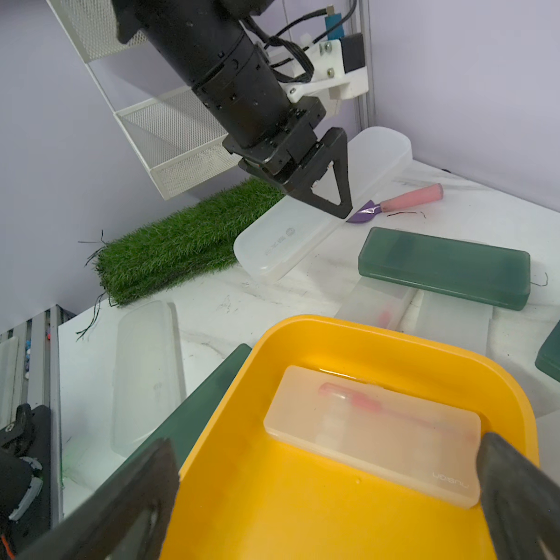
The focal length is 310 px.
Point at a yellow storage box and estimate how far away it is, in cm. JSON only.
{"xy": [364, 334], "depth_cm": 31.1}
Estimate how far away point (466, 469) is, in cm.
25.4
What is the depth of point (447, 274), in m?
0.376
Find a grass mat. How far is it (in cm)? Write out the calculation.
Pixel: (184, 242)
Edge pixels: (179, 211), (207, 272)
Size in the image = sqrt((207 - 179)^2 + (272 - 211)^2) = 67 px
Actual size ≈ 10.7 cm
Distance from the camera = focal length * actual size / size in the image = 310 * 10.7 / 67 = 49.5 cm
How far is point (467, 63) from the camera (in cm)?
51.0
